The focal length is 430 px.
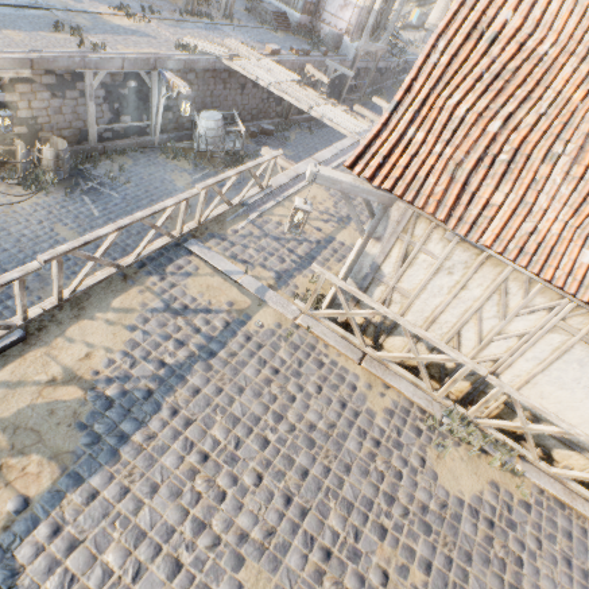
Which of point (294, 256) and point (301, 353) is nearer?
point (301, 353)

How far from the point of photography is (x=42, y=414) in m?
5.43

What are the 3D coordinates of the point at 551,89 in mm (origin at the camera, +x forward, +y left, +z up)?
(6936, -3921, 3134)

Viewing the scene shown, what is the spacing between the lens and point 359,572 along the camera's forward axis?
17.9ft

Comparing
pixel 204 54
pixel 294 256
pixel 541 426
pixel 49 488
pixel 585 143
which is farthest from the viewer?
pixel 204 54

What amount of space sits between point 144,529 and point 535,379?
6355mm

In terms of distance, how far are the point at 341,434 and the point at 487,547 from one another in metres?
2.56

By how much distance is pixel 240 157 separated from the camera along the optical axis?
19.8m

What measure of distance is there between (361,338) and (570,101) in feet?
16.2

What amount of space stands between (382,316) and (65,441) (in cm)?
552

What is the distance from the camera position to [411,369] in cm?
833

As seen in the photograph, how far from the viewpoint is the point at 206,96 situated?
19173 millimetres

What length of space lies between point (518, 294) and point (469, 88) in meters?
3.30

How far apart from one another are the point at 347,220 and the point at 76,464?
29.6 feet

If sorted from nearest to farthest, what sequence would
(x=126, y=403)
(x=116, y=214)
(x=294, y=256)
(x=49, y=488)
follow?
(x=49, y=488)
(x=126, y=403)
(x=294, y=256)
(x=116, y=214)

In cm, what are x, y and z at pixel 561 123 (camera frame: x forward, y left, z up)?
(676, -396, 255)

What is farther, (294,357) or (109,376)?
(294,357)

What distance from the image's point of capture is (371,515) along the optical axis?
6074 millimetres

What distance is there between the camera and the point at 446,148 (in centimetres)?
688

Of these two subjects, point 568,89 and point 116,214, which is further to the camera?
point 116,214

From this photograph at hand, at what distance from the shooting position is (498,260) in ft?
22.1

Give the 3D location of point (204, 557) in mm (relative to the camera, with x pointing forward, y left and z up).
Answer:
(4946, 1072, -3090)

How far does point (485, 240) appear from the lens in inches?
259
